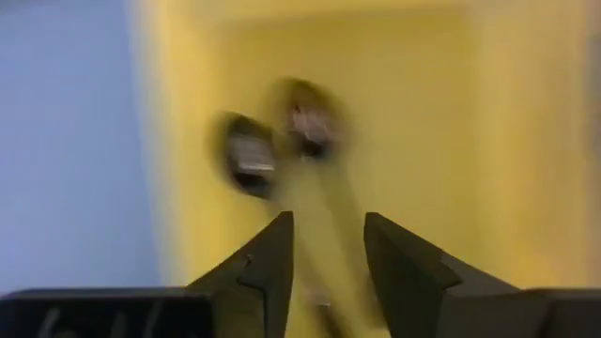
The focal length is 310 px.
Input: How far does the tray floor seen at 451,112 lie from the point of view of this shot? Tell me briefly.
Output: The tray floor seen at 451,112 appears at a camera distance of 19.2 cm.
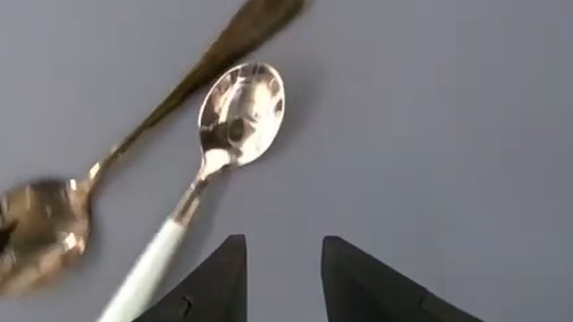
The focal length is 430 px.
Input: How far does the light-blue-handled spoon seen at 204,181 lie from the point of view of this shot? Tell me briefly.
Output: The light-blue-handled spoon seen at 204,181 appears at a camera distance of 16.7 cm.
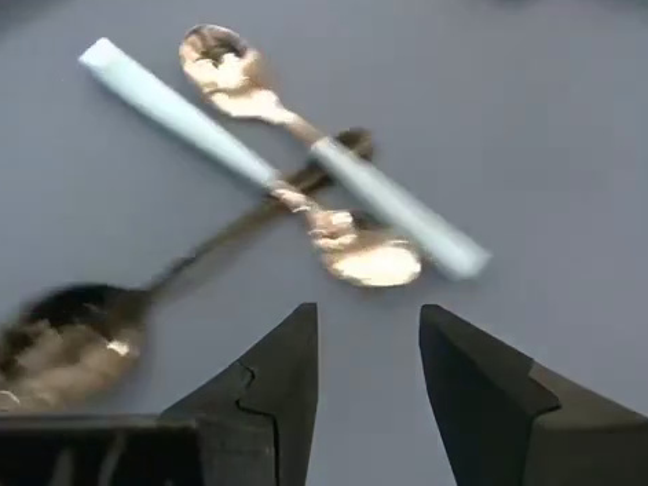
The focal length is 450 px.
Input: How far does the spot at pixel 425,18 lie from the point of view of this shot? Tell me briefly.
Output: The spot at pixel 425,18 appears at a camera distance of 22.9 cm.
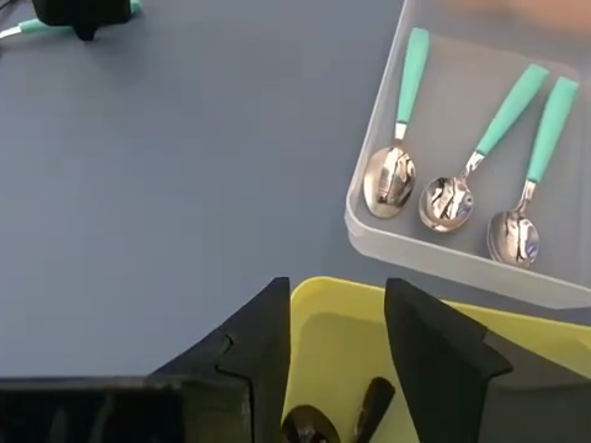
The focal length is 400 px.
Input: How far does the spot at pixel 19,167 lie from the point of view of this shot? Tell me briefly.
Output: The spot at pixel 19,167 appears at a camera distance of 32.9 cm.
